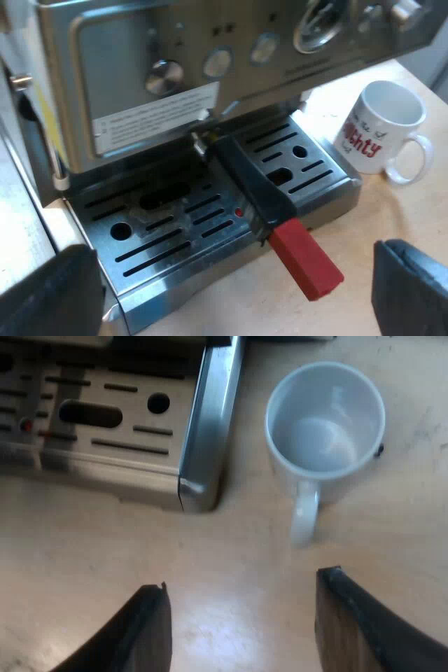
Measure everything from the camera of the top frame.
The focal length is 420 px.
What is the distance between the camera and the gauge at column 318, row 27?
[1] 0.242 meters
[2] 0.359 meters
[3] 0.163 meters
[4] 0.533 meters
1

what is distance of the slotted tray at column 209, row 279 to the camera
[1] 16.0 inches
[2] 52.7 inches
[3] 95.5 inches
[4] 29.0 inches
1

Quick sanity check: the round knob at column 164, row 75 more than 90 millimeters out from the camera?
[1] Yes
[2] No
1

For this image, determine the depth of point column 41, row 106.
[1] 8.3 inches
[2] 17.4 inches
1

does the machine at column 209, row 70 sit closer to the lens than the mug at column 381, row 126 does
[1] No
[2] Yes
2

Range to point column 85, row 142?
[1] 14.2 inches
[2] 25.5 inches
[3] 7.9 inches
3

